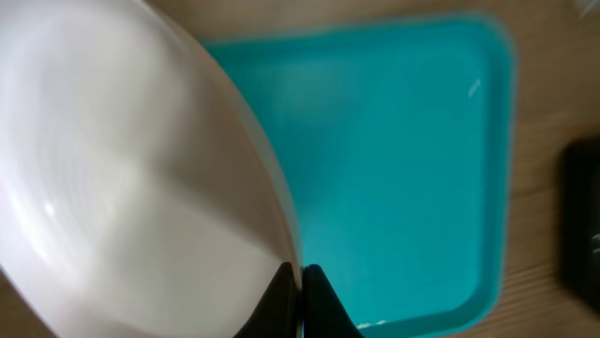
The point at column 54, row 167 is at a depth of 5.9 inches.
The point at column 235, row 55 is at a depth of 9.2 inches.
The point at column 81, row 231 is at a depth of 6.2 inches.
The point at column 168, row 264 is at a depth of 6.1 inches.
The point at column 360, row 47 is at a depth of 9.6 inches.
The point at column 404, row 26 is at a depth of 9.3 inches.
